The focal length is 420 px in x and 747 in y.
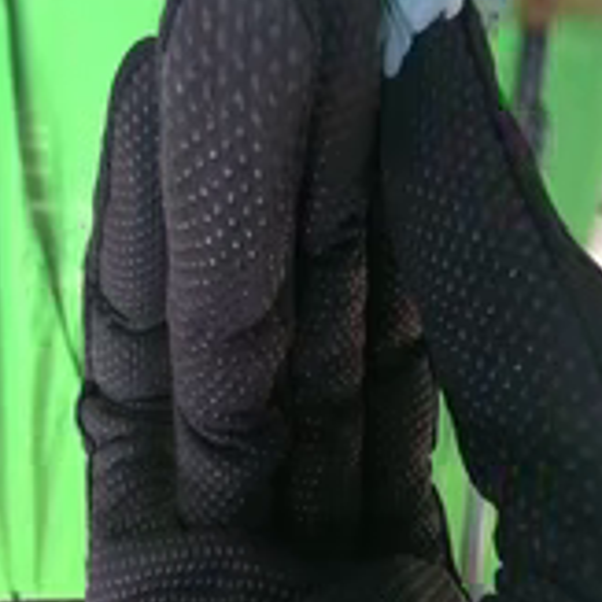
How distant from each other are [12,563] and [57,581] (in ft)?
0.444

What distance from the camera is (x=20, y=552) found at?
4.007 feet

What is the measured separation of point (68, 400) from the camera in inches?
45.92

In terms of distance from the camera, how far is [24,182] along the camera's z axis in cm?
105.4

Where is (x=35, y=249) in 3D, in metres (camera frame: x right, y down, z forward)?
(-0.733, -0.080, 1.085)

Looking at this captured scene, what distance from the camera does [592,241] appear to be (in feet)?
4.255

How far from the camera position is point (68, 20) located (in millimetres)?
1015

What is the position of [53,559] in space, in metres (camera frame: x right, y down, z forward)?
(-0.772, 0.454, 1.242)

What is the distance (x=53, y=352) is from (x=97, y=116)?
0.405 meters

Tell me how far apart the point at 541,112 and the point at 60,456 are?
1.278 meters

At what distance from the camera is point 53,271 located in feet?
3.631

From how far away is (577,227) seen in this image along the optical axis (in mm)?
1280

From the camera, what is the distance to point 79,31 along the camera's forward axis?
3.358 feet

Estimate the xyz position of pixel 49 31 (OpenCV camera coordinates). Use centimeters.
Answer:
(-64.7, -39.1, 100.9)

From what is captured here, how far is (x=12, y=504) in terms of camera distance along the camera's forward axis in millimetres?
1192
